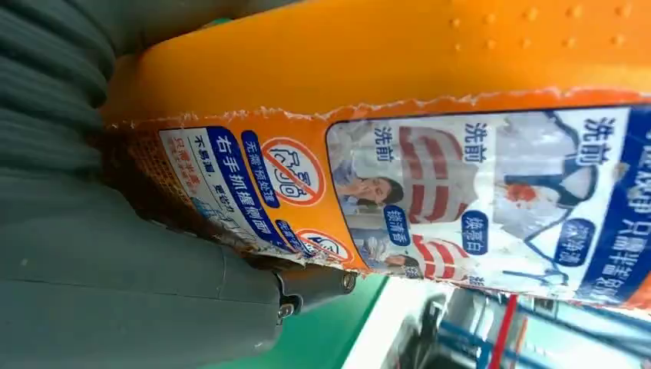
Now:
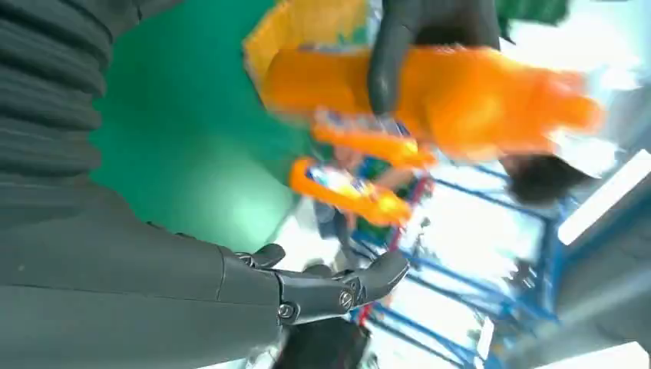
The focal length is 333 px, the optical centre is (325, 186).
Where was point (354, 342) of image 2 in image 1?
out of view
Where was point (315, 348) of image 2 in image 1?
out of view
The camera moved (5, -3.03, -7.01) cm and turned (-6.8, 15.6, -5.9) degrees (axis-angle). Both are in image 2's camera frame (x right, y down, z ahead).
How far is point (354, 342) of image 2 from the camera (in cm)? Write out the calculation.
Match in image 1: out of view, so can't triangulate
Depth by eye ≈ 187.8 cm
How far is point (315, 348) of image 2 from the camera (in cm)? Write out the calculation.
Match in image 1: out of view, so can't triangulate
Depth by eye ≈ 188.2 cm
